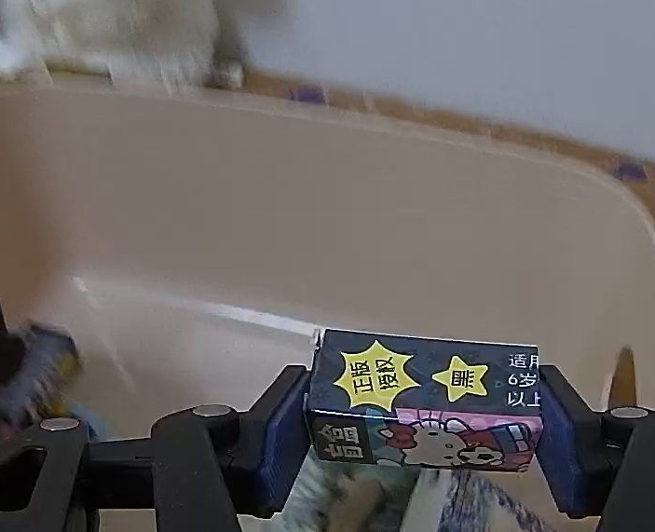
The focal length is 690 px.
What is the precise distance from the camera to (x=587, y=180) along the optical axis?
25.2 centimetres

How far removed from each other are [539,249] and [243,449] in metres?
0.206

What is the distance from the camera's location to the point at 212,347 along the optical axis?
0.336 m

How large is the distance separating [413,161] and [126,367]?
0.550 feet

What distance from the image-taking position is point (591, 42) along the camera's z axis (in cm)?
45.2

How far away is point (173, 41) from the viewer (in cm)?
47.0

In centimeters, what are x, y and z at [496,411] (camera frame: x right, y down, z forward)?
(3.1, 2.7, 12.6)

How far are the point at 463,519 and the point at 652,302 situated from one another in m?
0.097

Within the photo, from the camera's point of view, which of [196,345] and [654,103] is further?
[654,103]

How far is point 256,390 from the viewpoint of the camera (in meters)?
0.317

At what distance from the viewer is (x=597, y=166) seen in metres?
0.478

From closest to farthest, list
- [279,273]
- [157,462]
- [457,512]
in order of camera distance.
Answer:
[157,462], [457,512], [279,273]

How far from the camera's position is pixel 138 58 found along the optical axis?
0.453 metres

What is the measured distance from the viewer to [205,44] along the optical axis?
500 mm

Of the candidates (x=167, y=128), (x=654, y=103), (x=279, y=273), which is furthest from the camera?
(x=654, y=103)

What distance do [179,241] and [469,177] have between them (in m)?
0.144

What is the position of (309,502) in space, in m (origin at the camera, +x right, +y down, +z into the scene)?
(-0.008, 0.084, 0.240)

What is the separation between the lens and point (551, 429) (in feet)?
0.380

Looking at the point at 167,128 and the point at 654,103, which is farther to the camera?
the point at 654,103

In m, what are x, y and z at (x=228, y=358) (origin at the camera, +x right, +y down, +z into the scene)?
(-0.048, 0.044, 0.331)

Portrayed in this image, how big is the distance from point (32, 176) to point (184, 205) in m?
0.082

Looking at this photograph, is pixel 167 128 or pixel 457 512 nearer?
pixel 457 512
